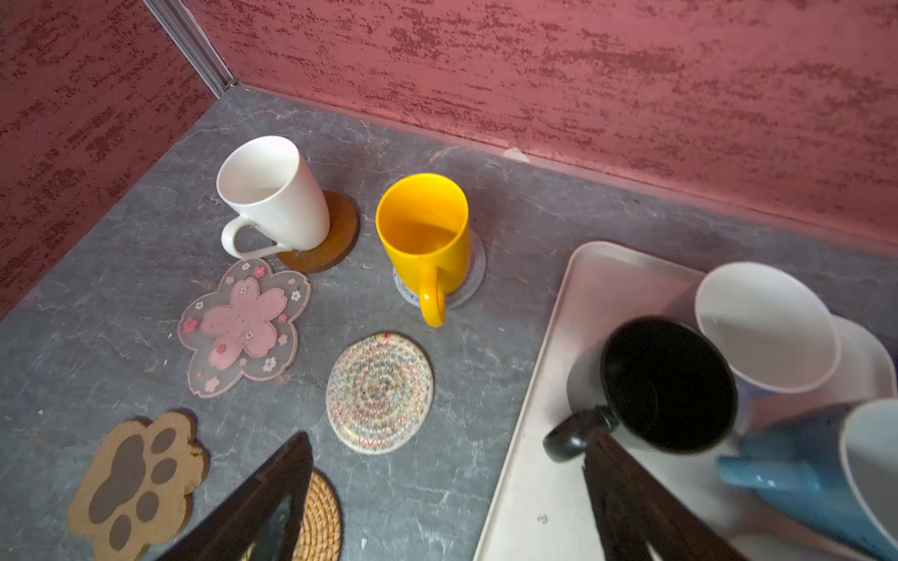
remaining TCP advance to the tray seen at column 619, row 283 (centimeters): 22.7
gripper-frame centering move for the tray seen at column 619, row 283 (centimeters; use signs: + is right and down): 18.8, 7.1
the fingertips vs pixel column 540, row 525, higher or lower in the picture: higher
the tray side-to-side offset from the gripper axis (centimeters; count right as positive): 18.8
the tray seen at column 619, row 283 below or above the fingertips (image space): above
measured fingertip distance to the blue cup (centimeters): 24.2
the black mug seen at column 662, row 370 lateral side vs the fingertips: right
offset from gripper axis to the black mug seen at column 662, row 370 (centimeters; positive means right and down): 18.1, 9.5
